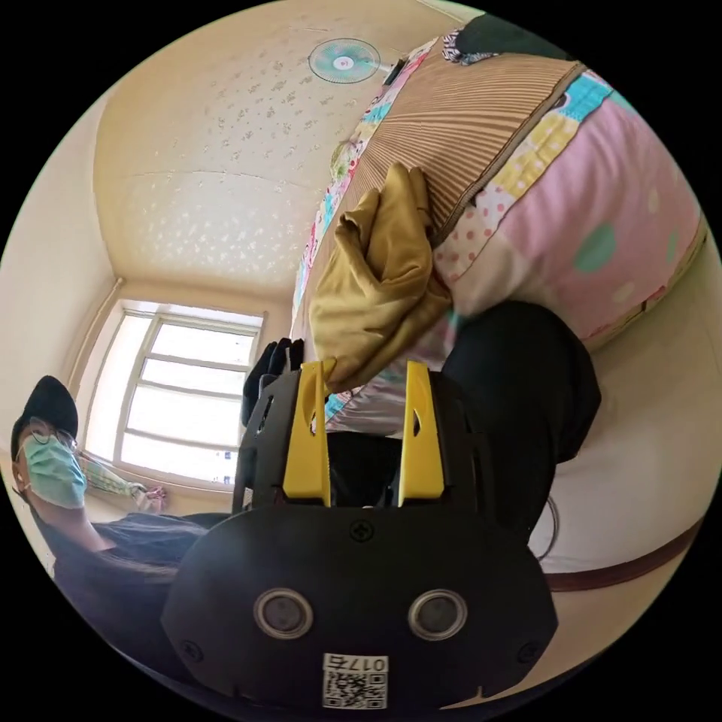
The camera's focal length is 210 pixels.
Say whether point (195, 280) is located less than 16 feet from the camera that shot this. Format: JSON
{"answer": true}
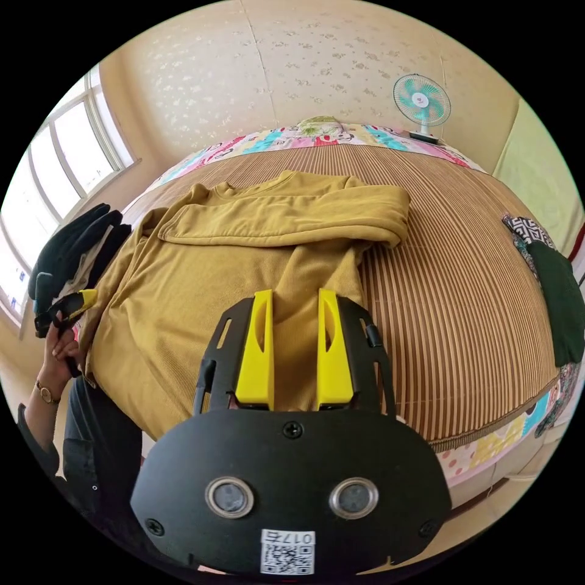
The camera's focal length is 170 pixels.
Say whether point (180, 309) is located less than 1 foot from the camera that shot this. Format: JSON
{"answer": true}
